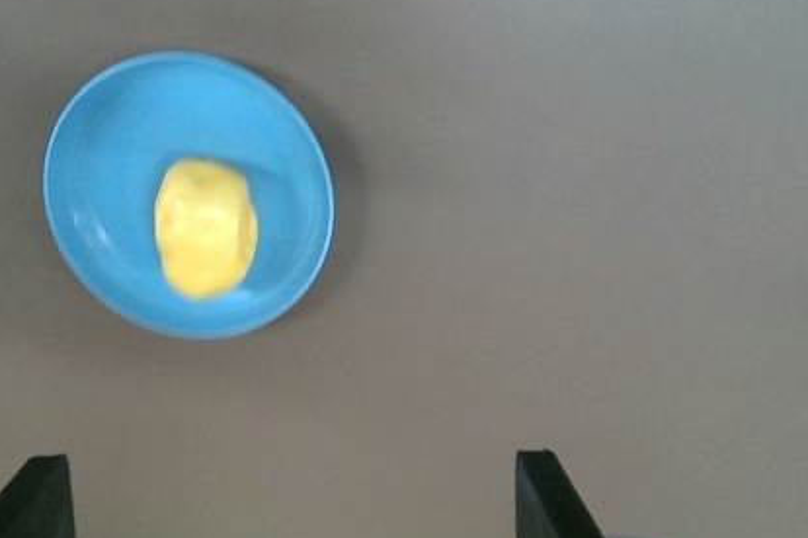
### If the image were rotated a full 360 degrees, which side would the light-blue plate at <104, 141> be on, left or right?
Left

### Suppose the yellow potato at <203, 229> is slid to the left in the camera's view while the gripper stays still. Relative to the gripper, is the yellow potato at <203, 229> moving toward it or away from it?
Away from it

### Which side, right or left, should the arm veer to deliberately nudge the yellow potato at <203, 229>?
Left

